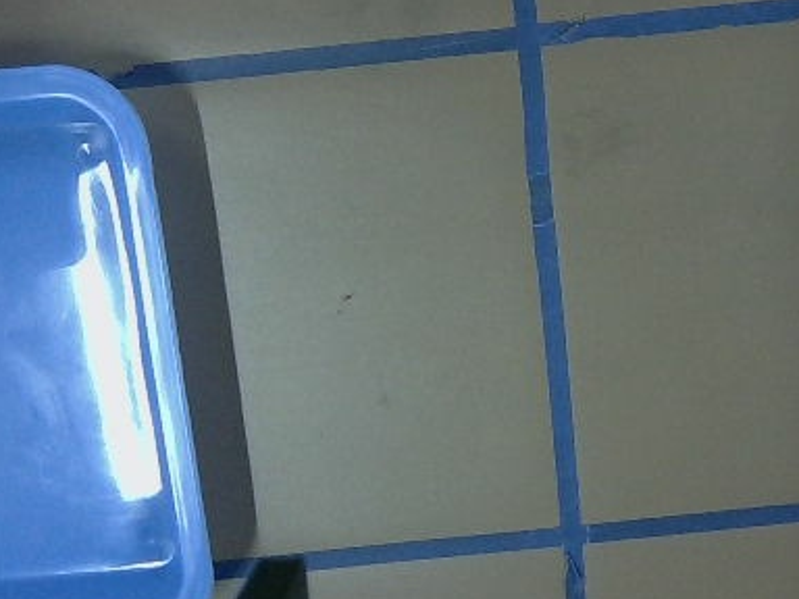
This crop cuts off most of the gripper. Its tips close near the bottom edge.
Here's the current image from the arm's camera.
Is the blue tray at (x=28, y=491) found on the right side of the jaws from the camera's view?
No.
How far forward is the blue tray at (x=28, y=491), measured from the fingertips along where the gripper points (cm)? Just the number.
28.9
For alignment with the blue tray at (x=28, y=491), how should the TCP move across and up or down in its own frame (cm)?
24.9 to the left, 10.1 down
